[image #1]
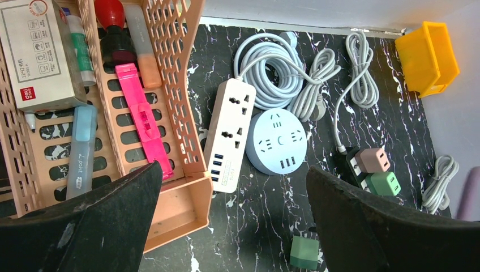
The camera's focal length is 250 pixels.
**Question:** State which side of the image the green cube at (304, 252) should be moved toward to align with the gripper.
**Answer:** Left.

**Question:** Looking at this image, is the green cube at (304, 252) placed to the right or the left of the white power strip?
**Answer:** Right.

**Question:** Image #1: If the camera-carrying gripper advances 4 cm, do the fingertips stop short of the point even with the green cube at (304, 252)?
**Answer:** No.

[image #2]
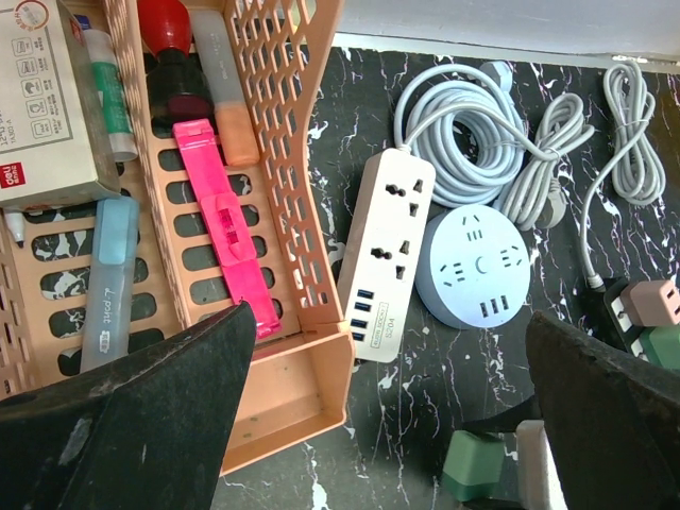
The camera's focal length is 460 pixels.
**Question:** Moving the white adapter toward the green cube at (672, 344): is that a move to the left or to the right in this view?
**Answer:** Right.

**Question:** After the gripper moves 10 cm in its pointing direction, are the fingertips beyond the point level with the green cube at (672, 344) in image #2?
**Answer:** No.

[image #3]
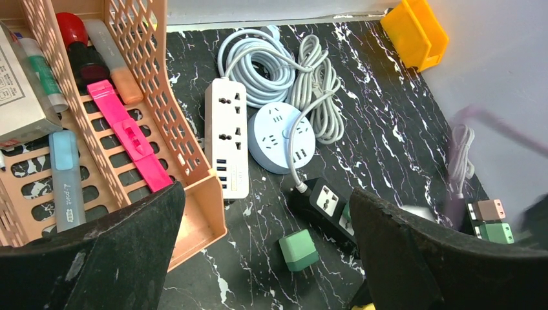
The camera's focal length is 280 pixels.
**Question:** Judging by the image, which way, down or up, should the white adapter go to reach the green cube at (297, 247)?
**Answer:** Down.

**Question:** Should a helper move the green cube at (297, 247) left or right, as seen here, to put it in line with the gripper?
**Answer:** Left.

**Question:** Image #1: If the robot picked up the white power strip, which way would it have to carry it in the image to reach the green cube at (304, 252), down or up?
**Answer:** Down.

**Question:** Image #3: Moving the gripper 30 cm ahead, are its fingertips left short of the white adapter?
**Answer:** No.

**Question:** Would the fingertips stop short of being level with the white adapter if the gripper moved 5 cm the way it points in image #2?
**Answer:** Yes.

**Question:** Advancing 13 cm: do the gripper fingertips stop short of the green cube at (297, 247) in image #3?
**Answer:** No.

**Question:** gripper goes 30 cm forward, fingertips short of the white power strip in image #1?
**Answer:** No.

